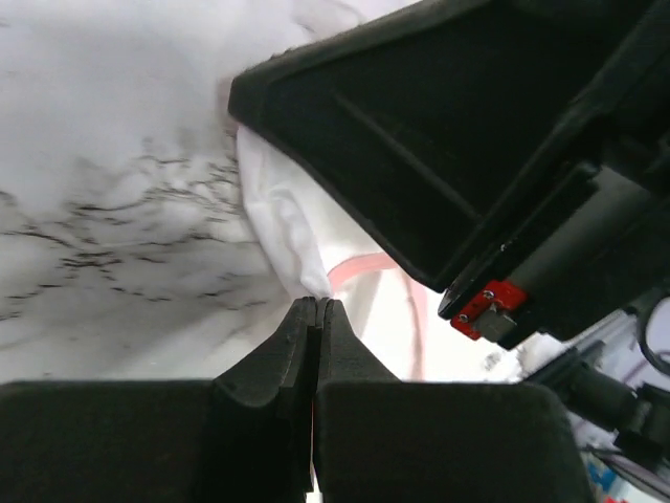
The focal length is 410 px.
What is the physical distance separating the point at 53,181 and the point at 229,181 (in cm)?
5.0

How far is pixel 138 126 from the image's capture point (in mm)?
114

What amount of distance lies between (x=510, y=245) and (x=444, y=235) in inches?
0.84

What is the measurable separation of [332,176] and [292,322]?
0.136 feet

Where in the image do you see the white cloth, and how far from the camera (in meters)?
(285, 225), 0.153 meters

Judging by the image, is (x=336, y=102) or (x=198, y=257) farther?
(x=198, y=257)

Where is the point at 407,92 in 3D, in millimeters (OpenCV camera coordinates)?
(15, -36, 91)

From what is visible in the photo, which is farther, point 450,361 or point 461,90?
point 450,361

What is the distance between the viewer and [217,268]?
0.146 meters

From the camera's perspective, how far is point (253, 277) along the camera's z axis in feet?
0.515

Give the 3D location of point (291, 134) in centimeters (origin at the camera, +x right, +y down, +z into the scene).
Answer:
(-1.3, -3.4, 11.3)

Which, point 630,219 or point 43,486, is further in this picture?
point 630,219

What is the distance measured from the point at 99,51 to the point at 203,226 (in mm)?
56

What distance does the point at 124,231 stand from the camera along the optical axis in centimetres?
12.1

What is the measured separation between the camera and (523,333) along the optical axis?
84mm

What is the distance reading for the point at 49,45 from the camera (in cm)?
9.7

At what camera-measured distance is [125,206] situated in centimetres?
11.9

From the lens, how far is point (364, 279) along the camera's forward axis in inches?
7.83
